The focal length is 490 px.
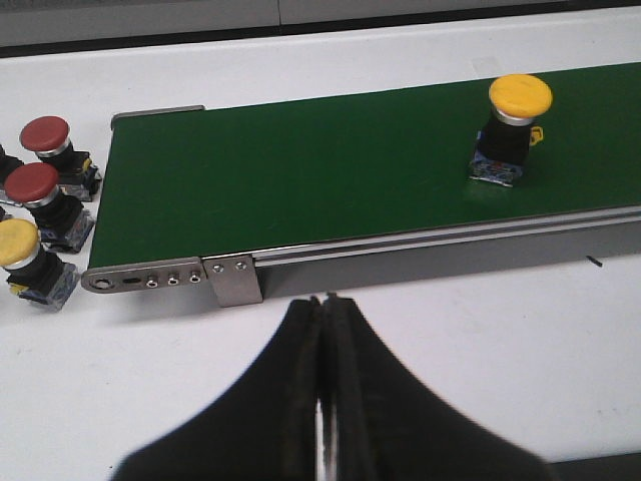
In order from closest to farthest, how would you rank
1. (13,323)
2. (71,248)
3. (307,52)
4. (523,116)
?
(523,116) → (13,323) → (71,248) → (307,52)

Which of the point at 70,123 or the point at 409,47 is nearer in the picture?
the point at 70,123

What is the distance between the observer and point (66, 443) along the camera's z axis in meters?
0.332

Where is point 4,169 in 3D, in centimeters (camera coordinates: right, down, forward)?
(-27.4, -4.2, 42.8)

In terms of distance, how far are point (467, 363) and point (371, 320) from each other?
0.075m

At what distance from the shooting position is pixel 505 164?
1.141 ft

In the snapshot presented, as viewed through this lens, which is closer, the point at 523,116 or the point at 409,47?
the point at 523,116

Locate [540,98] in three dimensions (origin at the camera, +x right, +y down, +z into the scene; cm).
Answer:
(14.4, -7.9, 32.7)

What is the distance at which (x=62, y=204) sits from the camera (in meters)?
0.395

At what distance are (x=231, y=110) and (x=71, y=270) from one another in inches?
7.20

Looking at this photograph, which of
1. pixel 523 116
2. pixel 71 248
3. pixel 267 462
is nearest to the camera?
pixel 267 462

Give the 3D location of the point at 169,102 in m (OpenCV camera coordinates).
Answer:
(-0.164, -0.125, 0.533)

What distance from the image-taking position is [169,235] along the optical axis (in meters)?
0.344

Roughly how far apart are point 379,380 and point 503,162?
0.989ft

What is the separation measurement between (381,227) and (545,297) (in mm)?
150

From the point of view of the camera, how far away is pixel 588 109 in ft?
1.338

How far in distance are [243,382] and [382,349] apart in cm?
2.6

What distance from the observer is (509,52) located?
1.869 ft

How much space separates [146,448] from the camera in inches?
2.35

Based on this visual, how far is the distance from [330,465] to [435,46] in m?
0.562

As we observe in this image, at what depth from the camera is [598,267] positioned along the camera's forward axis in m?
0.399

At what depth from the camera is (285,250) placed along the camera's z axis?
0.338m
